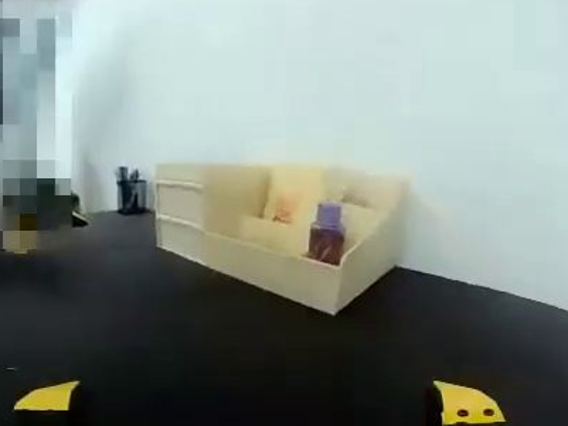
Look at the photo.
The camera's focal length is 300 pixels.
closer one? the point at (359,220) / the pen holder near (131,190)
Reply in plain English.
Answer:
Of the point at (359,220) and the pen holder near (131,190), the shallower in depth is the point at (359,220).
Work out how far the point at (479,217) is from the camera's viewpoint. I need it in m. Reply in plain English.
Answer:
Looking through the camera, the point at (479,217) is about 0.392 m away.
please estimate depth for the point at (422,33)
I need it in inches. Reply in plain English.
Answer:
Along the camera's viewing axis, the point at (422,33) is 15.6 in out.
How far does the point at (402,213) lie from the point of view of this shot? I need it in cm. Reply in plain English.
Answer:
From where the picture was taken, the point at (402,213) is about 44.5 cm away.
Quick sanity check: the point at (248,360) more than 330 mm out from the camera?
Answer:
No
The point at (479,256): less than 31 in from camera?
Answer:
Yes
